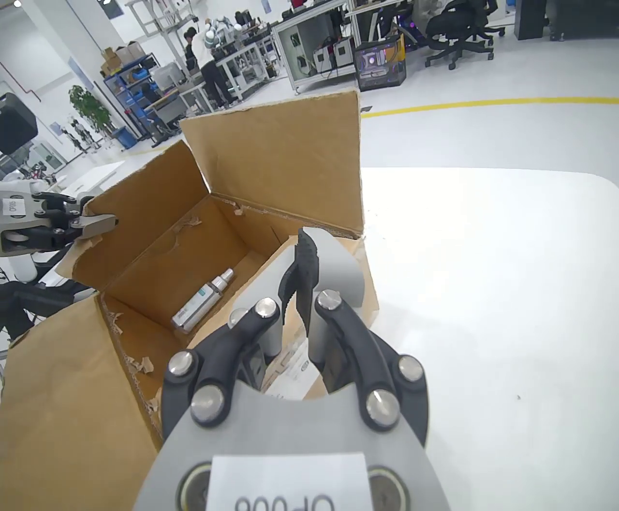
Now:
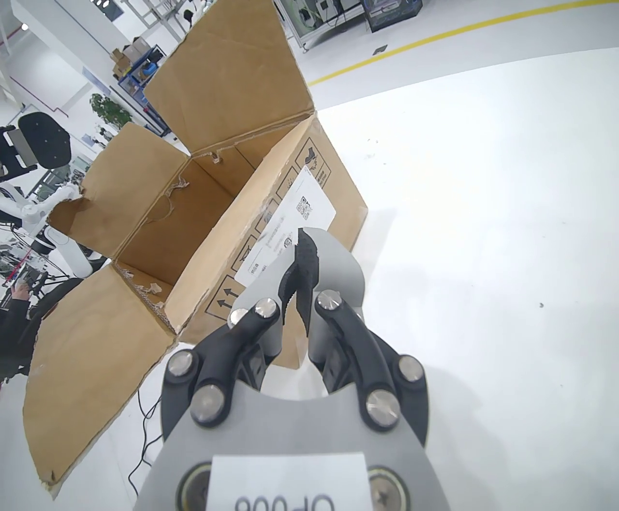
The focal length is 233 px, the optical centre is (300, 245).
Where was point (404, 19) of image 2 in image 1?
[389, 86]
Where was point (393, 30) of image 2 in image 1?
[379, 94]
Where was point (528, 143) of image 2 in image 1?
[506, 248]
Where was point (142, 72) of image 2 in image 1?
[131, 75]
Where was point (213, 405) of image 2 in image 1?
on the gripper
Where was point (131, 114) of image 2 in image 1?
[110, 113]
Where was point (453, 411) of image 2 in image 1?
[444, 488]
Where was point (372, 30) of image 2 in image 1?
[360, 89]
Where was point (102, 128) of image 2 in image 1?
[75, 120]
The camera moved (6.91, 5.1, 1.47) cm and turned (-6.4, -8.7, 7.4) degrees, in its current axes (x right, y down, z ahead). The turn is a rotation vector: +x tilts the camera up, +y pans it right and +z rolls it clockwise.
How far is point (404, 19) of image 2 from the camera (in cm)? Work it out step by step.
Same point in image 1: (389, 86)
Lens distortion: too large to triangulate
Depth ≈ 208.5 cm
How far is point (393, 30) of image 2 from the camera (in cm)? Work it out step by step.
Same point in image 1: (379, 94)
Lens distortion: too large to triangulate
Depth ≈ 205.8 cm
